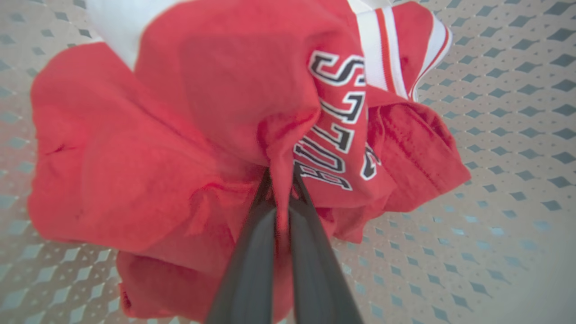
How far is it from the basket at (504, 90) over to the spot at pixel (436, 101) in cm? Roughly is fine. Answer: About 4 centimeters apart.
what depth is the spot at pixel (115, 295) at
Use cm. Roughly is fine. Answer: Close to 12 centimeters.
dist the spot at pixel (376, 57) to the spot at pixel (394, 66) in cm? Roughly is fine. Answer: ~1 centimeter
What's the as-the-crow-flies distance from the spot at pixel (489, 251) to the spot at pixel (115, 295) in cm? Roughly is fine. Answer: ~21 centimeters
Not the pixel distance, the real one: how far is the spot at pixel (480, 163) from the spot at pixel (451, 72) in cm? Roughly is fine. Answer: It's about 6 centimeters.
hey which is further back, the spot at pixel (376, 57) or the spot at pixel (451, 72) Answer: The spot at pixel (451, 72) sits farther back.
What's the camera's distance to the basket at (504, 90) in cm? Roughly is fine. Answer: Approximately 12 centimeters.
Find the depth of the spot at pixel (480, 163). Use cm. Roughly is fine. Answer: 14 centimeters or so.
